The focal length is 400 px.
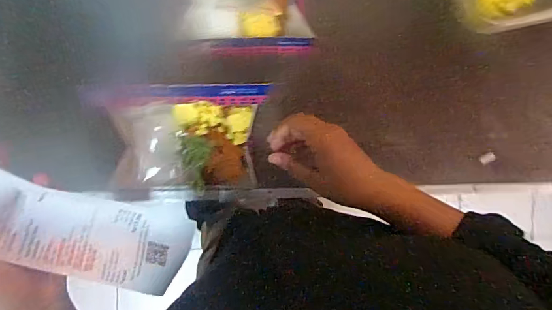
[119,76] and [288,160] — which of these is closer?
[288,160]

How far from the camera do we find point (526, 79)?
0.590 meters

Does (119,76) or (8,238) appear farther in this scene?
(119,76)

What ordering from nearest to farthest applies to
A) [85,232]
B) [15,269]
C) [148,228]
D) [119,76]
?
[15,269]
[85,232]
[148,228]
[119,76]

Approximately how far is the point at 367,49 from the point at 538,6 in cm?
24.7

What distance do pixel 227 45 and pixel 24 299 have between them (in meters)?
0.369

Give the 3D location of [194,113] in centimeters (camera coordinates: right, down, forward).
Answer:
(-9.9, -5.0, 48.4)

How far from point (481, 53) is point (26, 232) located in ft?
1.954

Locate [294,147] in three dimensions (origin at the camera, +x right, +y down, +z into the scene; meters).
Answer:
(0.018, -0.008, 0.398)

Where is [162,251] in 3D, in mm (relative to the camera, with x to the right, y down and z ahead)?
(-107, 91, 368)

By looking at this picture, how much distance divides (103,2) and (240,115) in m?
0.222

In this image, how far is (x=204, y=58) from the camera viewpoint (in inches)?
20.61

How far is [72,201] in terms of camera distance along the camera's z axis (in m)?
0.334

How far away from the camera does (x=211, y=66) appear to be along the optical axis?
53.3 centimetres

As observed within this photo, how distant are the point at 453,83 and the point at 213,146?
1.243 ft

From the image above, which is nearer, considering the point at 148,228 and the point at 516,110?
the point at 148,228

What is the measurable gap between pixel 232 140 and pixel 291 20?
173 mm

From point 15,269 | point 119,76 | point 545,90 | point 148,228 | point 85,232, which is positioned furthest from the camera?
point 545,90

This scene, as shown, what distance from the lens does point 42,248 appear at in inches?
12.02

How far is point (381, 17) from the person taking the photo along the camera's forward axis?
61.0 centimetres

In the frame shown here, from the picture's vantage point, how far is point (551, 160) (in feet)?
2.017

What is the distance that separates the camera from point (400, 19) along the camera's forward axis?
604 mm

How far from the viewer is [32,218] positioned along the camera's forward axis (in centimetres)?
31.0
